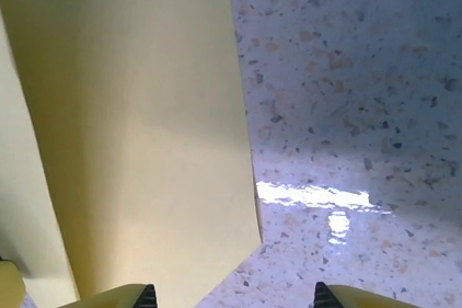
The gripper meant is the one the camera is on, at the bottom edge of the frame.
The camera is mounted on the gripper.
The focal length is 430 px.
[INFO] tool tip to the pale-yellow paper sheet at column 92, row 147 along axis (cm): 7.0
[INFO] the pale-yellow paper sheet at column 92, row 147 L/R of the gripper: left
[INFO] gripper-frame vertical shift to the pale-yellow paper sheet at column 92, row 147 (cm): 0.3 up
